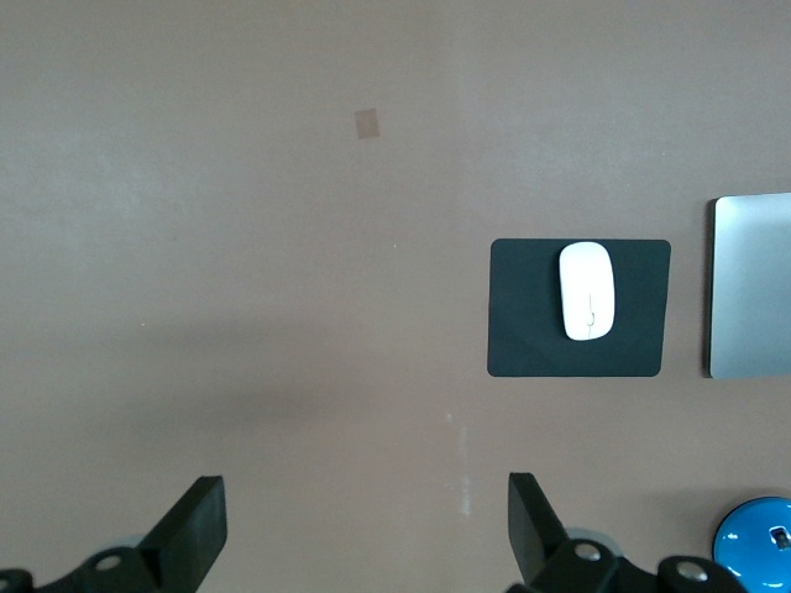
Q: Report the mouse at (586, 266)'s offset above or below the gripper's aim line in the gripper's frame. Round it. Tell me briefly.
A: It's 3 in up.
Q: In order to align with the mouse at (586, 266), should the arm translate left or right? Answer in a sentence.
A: For alignment with the mouse at (586, 266), the direction of travel is right.
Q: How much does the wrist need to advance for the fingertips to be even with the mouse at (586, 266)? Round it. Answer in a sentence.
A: For the fingertips to be even with the mouse at (586, 266), the arm must advance 15 in.
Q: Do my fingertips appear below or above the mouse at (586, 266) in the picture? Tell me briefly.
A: In the picture, the fingertips are below the mouse at (586, 266).
